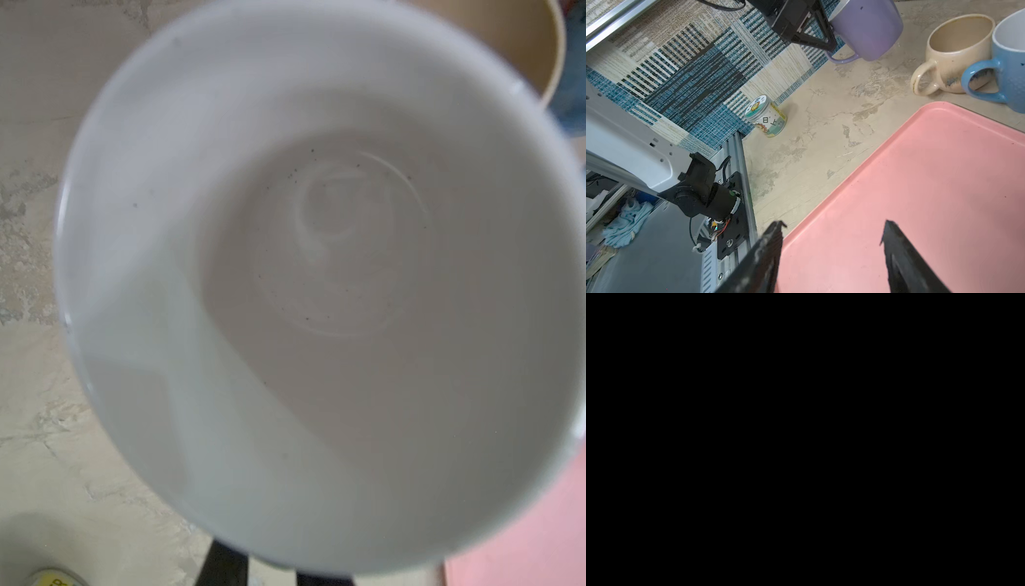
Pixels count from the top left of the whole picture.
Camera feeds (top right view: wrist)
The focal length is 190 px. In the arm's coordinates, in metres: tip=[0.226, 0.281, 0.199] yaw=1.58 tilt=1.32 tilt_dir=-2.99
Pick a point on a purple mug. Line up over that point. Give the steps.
Purple mug: pixel (869, 15)
Spot straight below the gripper: (911, 289)
Offset right in the picture ≈ 0.059 m, after correcting for the viewing angle (in raw pixels, the point is left of the landing spot)
Offset up in the picture ≈ 0.239 m
Picture right, in the arm's axes = (cos(yaw), sin(yaw)) = (cos(1.58), sin(1.58)) = (-0.009, 1.000)
Picture up, in the arm's axes = (-sin(yaw), cos(yaw)) = (-1.000, -0.009)
Move = offset right × picture right + offset up × picture up = 0.059 × (-0.009, 1.000) + 0.239 × (-1.000, -0.009) = (-0.240, 0.057) m
Goal = tip + move = (0.226, 0.281) + (-0.240, 0.057) = (-0.014, 0.338) m
Distance to move = √((-0.240)² + 0.057²) = 0.247 m
Already lined up (within 0.02 m)? 0.247 ≥ 0.02, so no
